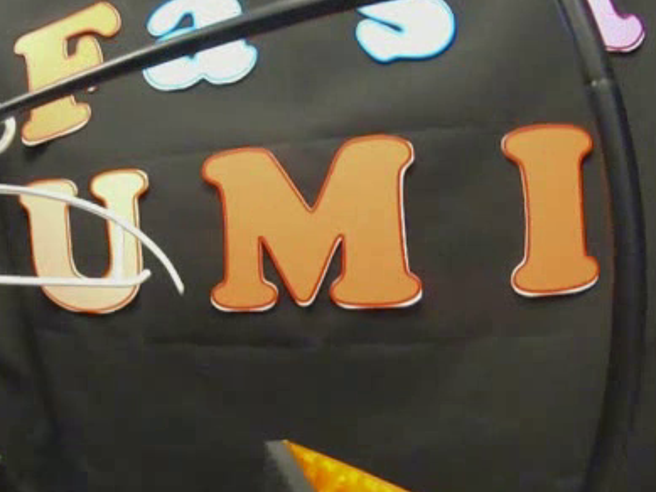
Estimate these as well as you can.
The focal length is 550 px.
farther from camera (the point at (373, 123) vs the point at (9, 425)): The point at (9, 425)
farther from camera (the point at (93, 135) vs the point at (452, 351)): The point at (93, 135)
estimated depth of the point at (144, 101): 1021 mm
the point at (76, 346) depth from viewpoint: 1061 mm
camera-to-point at (241, 366) distance: 980 mm
